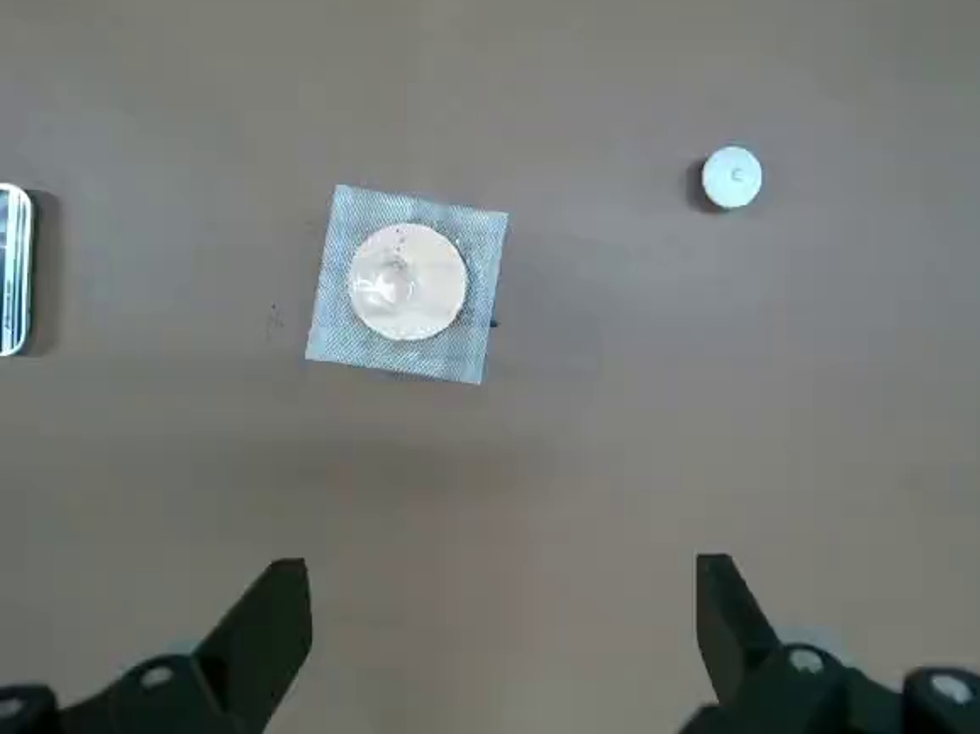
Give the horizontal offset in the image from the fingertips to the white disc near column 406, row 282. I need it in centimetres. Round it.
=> Left 9 centimetres.
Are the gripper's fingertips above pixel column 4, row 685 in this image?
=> Yes.
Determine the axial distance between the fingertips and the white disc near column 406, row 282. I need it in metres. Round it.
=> 0.31 metres.
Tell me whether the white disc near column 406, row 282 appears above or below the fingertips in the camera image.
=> Above.
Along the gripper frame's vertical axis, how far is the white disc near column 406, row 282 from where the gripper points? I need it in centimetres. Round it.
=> Up 5 centimetres.
